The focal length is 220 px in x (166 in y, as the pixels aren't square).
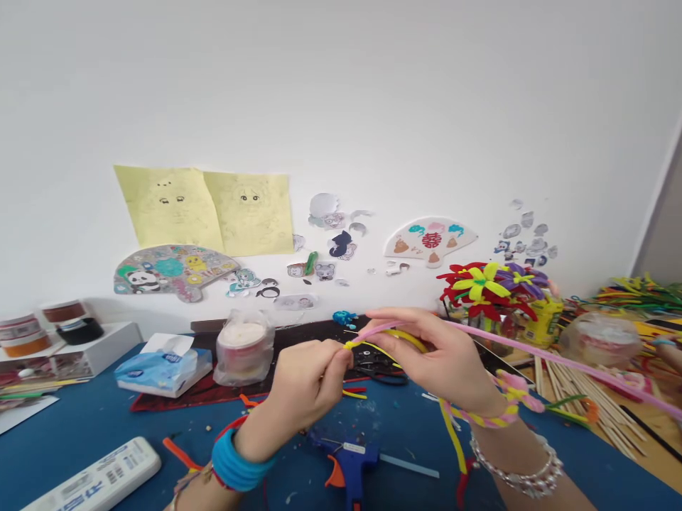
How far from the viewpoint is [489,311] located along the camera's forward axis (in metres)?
0.524

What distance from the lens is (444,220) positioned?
29.76 inches

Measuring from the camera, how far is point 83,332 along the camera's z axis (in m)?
0.527

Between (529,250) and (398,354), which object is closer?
(398,354)

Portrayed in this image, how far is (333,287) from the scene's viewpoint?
2.388 feet

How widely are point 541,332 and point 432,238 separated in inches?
17.98

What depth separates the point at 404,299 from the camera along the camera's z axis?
0.781 m

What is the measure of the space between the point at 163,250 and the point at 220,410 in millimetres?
526

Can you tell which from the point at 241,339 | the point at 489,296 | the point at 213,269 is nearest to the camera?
the point at 241,339

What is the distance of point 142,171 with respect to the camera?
0.549 m

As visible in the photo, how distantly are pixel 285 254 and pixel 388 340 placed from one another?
1.767ft

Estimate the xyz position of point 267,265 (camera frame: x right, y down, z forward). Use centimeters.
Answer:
(-22.5, 4.0, 67.3)

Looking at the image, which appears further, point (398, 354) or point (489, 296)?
point (489, 296)

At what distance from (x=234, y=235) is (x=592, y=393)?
933 millimetres

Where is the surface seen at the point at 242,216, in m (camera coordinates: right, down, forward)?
(-0.277, -0.145, 0.623)

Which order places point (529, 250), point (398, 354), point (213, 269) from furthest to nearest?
point (529, 250) > point (213, 269) > point (398, 354)

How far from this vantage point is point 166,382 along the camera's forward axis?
394mm

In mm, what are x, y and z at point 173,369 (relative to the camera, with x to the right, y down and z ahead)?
(-323, 293, 410)

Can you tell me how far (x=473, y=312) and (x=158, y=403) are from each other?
0.701 m

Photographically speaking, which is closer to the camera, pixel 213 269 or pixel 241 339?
pixel 241 339

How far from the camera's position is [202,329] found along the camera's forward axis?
0.638 m

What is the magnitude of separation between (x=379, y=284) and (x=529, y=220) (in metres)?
0.634

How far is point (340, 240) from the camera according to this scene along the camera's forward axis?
2.272 feet
